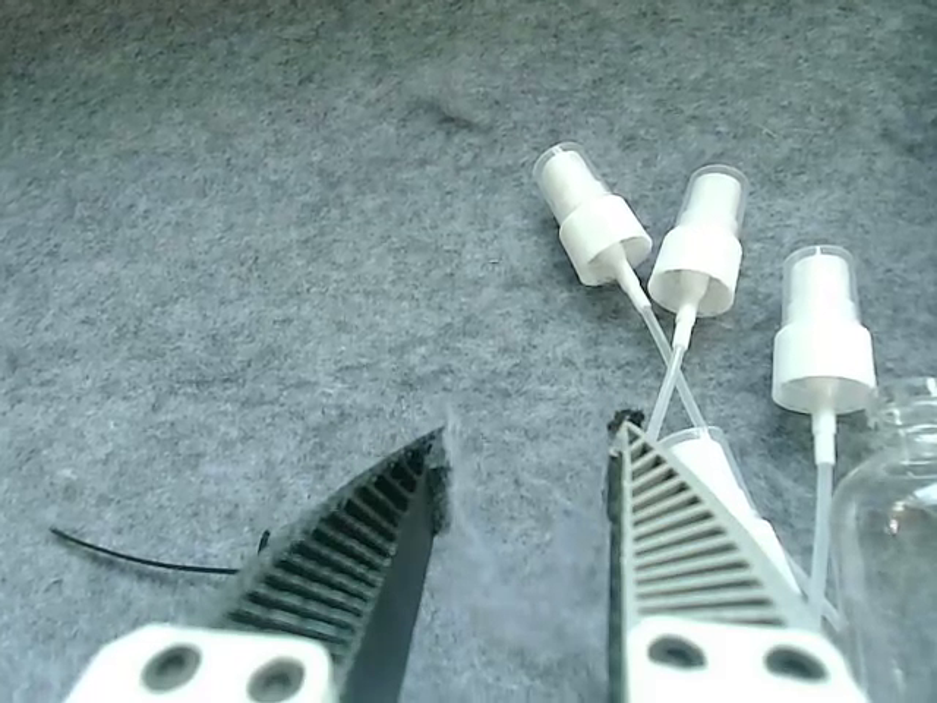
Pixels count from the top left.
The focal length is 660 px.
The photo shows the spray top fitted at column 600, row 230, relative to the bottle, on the left.
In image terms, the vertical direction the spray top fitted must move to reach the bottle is down.
